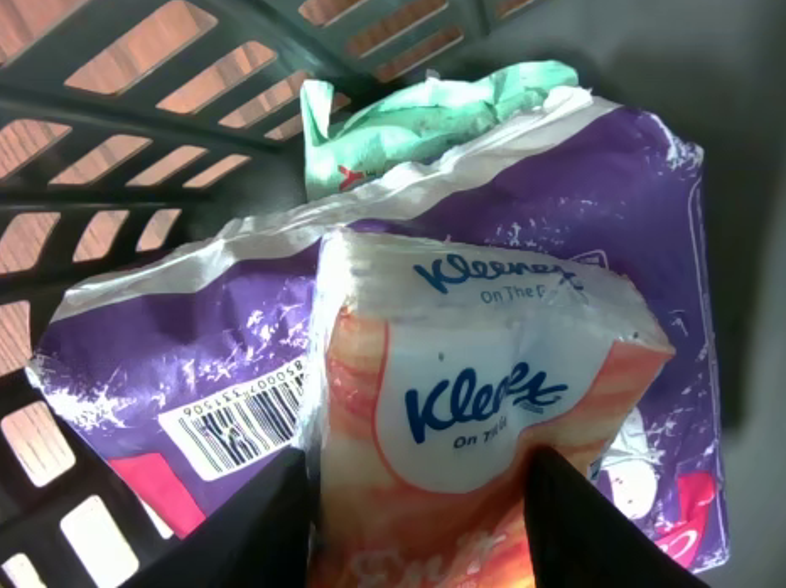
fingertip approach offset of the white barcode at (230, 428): 0.01 m
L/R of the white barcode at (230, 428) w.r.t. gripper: left
